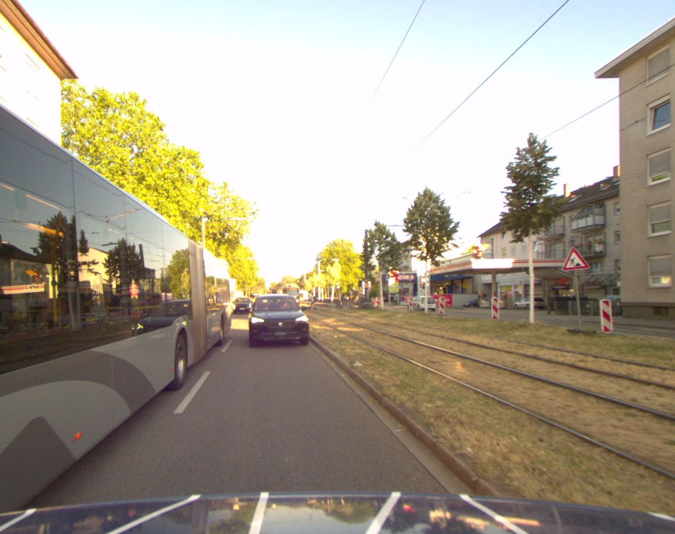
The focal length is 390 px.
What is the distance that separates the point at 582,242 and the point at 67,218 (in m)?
53.3

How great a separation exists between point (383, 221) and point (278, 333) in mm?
26598

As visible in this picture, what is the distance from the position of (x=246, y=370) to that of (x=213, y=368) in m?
0.87

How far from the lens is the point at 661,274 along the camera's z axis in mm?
23857

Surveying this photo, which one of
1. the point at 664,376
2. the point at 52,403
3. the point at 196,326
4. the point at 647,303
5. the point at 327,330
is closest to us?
the point at 52,403

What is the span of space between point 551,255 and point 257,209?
3758 centimetres

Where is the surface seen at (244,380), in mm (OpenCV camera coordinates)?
(-1901, 2268, 7422)

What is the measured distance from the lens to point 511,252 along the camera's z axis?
6394 centimetres

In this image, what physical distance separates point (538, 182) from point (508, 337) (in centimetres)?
598

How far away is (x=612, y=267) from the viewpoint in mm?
46275

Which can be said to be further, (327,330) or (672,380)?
(327,330)

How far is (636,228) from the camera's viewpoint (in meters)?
25.3

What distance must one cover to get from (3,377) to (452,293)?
71.8 m

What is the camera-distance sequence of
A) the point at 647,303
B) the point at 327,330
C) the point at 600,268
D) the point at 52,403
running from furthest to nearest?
the point at 600,268 → the point at 647,303 → the point at 327,330 → the point at 52,403

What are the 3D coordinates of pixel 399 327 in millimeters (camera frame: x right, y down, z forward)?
(2753, 2980, 19493)

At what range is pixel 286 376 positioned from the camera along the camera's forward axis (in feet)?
25.5

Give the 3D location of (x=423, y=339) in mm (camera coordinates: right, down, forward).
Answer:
(2892, 2655, 14704)

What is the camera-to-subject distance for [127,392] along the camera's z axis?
3749mm

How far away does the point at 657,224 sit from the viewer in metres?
24.4

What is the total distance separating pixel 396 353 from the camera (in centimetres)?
1093

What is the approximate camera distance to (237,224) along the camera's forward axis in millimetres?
44025

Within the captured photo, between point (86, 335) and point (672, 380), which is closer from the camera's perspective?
point (86, 335)

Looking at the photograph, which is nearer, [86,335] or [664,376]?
[86,335]
